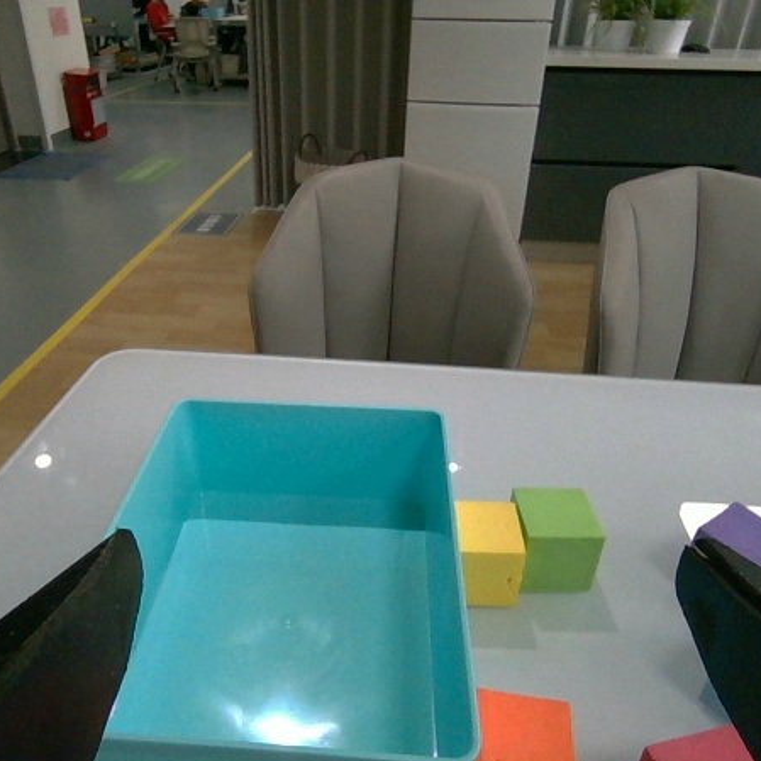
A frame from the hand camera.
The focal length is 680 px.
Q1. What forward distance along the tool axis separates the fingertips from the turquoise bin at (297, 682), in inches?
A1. 9.6 inches

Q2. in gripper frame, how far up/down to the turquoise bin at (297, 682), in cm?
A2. 33.4 centimetres down

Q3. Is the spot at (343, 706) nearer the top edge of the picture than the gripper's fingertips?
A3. no

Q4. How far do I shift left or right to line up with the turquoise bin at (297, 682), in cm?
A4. 4.1 centimetres to the left

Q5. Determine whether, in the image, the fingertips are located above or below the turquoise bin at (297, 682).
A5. above

